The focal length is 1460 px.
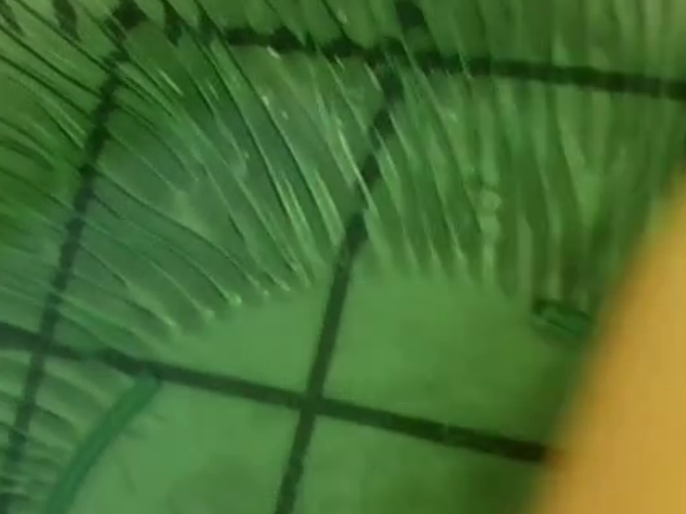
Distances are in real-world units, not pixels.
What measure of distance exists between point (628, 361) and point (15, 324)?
3.64 inches

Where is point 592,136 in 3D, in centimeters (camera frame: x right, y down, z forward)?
(3.2, -1.5, 19.5)

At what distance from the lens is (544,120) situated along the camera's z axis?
0.196 m

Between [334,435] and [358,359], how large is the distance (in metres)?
0.011

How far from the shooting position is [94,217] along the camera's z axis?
20.8cm

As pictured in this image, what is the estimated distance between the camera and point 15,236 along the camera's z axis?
20.9 centimetres

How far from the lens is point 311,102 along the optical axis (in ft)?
0.671

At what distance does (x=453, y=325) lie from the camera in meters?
0.194

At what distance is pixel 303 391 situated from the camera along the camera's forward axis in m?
0.196

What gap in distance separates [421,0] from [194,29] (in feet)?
0.104

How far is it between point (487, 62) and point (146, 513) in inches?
3.00

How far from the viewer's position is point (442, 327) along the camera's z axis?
19.4 cm

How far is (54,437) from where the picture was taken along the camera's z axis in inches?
7.98

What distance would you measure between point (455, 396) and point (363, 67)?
1.86 inches

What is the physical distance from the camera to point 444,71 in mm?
200

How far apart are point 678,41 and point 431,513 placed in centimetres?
6.7

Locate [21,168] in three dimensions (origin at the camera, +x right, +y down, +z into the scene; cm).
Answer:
(-4.6, -1.3, 20.9)

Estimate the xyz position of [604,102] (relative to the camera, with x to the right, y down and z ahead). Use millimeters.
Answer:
(33, -20, 194)
